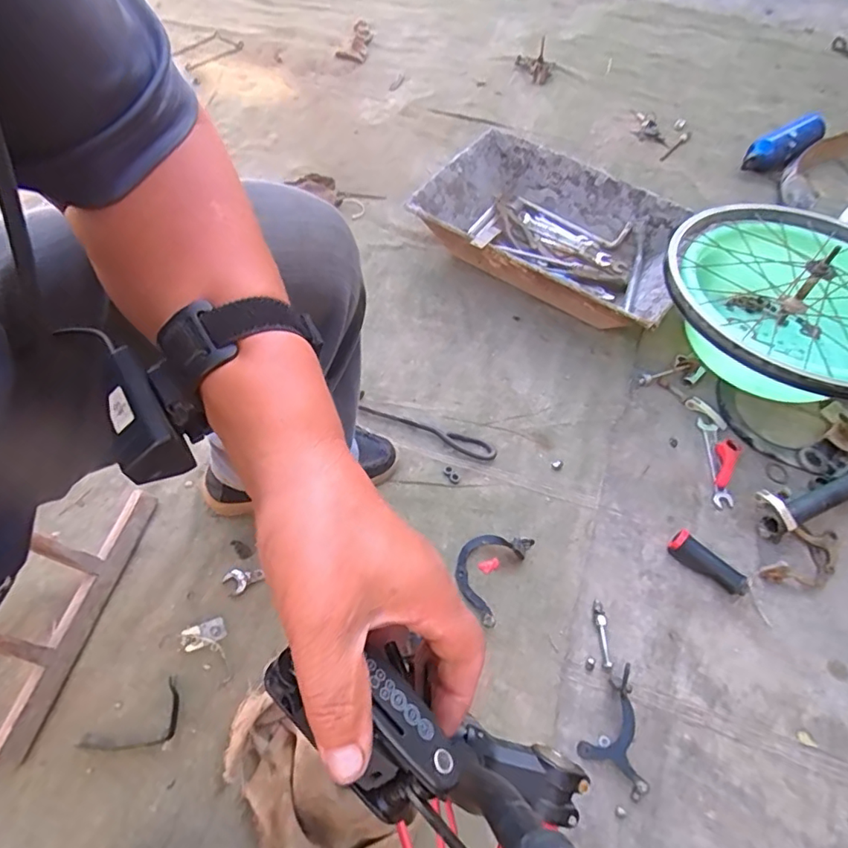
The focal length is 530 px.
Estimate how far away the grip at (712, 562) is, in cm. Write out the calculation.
Edge pixels: (673, 538), (744, 594)
True span ~ 12.3 cm
Span in the image = sqrt((744 - 673)**2 + (594 - 538)**2) = 90 px
Depth = focal length * true span / span in the image = 530 * 12.3 / 90 = 72.4 cm
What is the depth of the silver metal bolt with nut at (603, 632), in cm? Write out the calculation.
Edge pixels: (595, 600), (610, 671)
True span ~ 9.2 cm
Span in the image = sqrt((610 - 595)**2 + (671 - 600)**2) = 73 px
Depth = focal length * true span / span in the image = 530 * 9.2 / 73 = 66.8 cm
